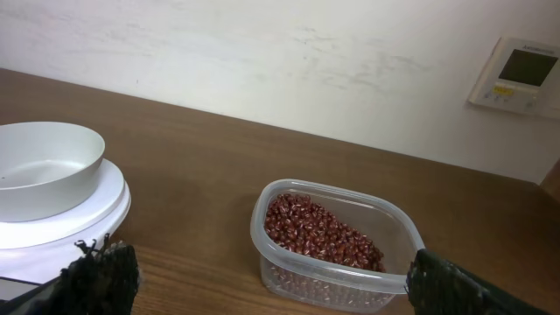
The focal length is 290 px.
What is the fingertip distance to the white bowl at 51,151 in meters?
=> 0.335
